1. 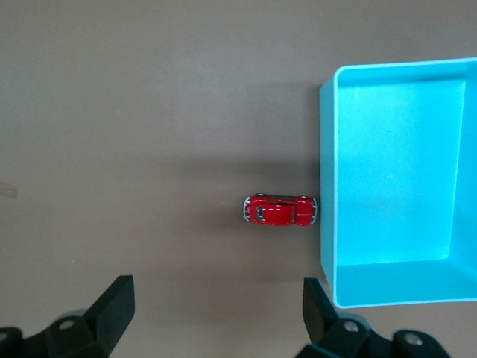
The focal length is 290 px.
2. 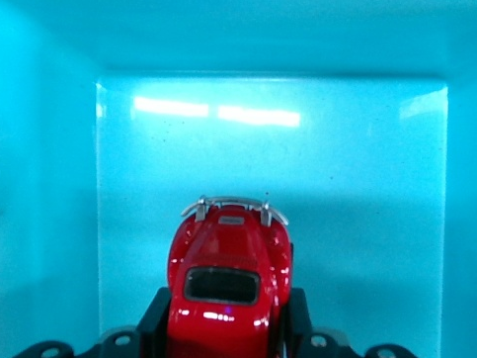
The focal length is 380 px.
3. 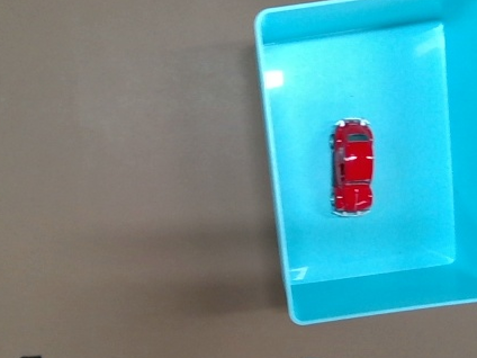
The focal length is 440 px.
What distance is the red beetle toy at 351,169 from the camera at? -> 50.7 cm
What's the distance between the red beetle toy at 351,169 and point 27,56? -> 40.4 cm
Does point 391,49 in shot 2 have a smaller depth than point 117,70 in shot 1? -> yes
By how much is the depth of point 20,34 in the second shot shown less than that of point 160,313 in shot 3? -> 38.3 cm
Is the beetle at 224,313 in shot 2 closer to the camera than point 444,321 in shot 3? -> yes
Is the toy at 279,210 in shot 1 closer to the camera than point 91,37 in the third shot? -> yes
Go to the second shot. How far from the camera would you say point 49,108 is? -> 18.8 cm
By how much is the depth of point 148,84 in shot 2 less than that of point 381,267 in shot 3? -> 32.6 cm
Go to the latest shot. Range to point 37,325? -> 53.8 cm
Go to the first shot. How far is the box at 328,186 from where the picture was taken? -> 40.4 cm
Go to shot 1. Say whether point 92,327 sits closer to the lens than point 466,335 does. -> yes
